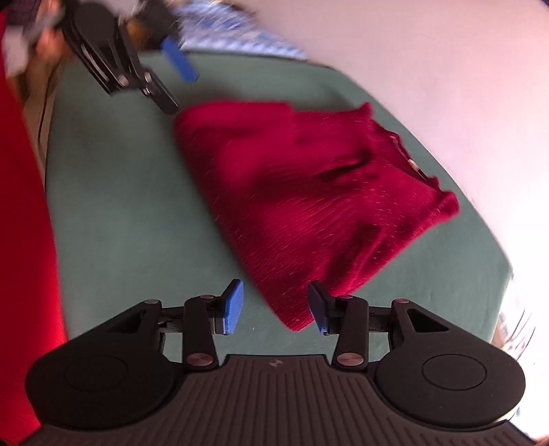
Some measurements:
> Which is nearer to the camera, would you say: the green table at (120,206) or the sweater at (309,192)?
the green table
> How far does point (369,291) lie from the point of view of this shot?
251 mm
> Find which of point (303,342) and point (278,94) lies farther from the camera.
point (278,94)
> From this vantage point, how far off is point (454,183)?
528 mm
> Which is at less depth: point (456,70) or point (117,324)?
point (117,324)
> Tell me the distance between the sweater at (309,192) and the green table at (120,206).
183 mm
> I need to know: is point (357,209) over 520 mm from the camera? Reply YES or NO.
NO
